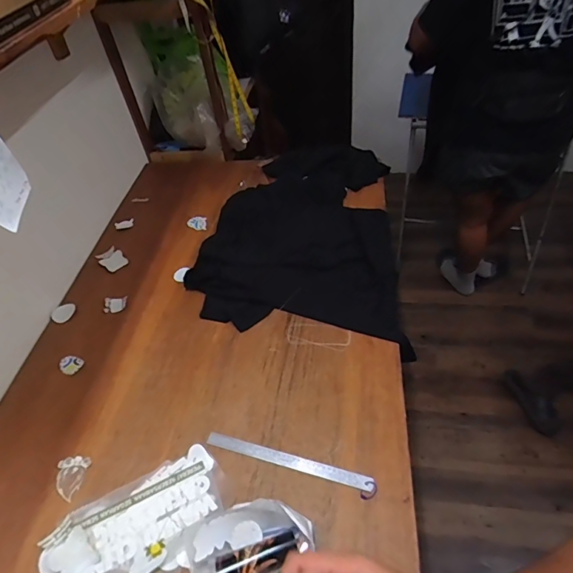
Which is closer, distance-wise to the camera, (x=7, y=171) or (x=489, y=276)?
(x=7, y=171)

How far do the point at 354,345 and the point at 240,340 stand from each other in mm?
277

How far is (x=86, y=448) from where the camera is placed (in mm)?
886

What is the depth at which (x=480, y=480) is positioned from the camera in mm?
1538

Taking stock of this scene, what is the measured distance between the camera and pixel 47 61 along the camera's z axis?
1.167 meters

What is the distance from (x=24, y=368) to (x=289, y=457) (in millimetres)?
705

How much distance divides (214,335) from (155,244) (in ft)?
1.435

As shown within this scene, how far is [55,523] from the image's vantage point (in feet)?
2.557

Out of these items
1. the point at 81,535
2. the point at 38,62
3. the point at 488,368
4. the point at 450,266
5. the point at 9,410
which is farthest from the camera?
the point at 450,266

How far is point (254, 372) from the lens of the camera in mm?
976

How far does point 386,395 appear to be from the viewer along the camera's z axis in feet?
3.005

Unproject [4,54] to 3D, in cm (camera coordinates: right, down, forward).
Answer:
(-39.7, -32.7, 60.1)

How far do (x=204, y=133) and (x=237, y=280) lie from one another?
70.1 centimetres

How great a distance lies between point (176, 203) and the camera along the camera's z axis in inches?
57.82

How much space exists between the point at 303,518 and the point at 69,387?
24.24 inches

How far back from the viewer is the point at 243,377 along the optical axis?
96.8 cm

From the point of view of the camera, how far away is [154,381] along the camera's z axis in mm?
965

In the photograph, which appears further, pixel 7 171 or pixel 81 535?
pixel 81 535

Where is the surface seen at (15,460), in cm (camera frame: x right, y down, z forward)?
(-55.6, 35.6, 87.4)

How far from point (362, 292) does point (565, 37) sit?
3.440ft

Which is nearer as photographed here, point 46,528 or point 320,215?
point 46,528

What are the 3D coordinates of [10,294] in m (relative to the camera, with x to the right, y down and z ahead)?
(-0.680, 0.019, 1.051)

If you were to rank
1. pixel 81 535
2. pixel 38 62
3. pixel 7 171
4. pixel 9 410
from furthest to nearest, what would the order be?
pixel 38 62, pixel 9 410, pixel 81 535, pixel 7 171
